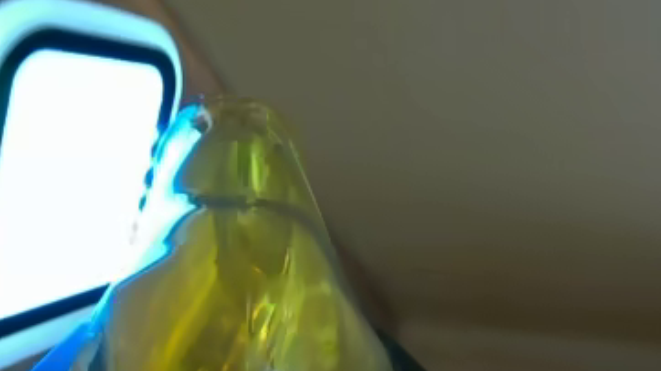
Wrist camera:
The range from the camera to pixel 448,117 is 39.4 cm.
Out of pixel 101,83 and pixel 556,125, the one further from the camera is pixel 556,125.
In this image, the depth of pixel 603,276 is roughly 56.9 cm.
